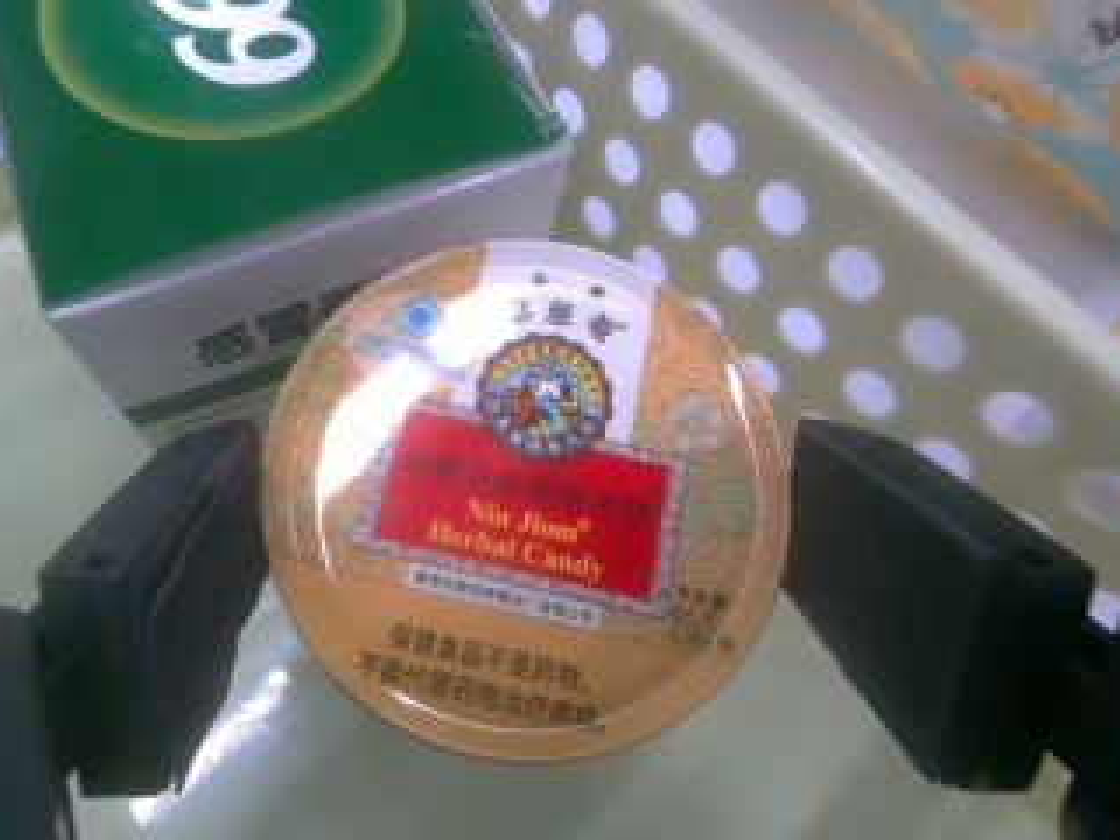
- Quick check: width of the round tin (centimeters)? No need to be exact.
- 6 centimetres
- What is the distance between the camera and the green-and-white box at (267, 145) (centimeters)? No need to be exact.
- 10 centimetres
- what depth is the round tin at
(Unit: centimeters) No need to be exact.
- 9 centimetres
